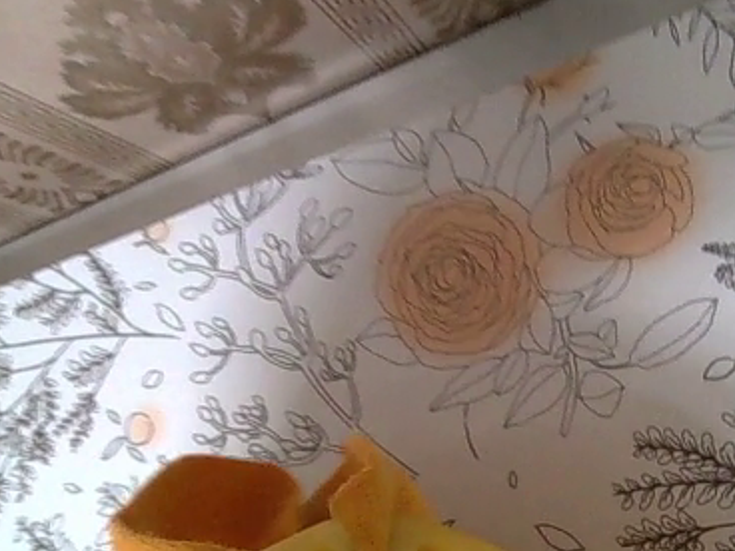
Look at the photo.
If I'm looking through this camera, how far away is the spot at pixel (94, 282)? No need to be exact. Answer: roughly 227 millimetres
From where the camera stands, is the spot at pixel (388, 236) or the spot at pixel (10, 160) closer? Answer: the spot at pixel (388, 236)
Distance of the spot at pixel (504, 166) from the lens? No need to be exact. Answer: roughly 180 millimetres
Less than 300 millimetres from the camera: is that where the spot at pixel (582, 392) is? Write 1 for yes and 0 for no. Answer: 1
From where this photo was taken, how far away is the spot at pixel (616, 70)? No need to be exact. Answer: roughly 172 millimetres
